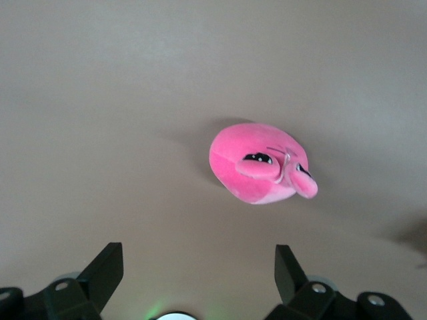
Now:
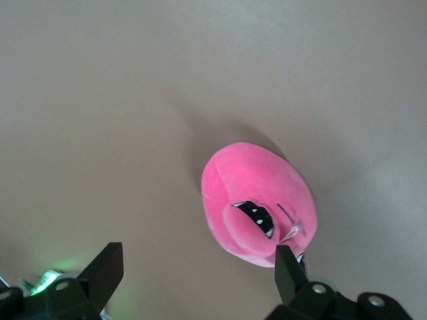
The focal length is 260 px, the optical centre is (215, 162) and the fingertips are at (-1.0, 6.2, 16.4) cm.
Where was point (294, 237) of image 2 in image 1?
[290, 161]
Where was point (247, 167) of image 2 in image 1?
[235, 139]
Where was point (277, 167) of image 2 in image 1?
[253, 128]
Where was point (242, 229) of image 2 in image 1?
[252, 167]
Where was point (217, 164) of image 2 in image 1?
[215, 151]
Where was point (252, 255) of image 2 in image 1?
[272, 188]
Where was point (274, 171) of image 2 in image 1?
[253, 131]
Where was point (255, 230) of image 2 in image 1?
[260, 163]
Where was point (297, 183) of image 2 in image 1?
[272, 130]
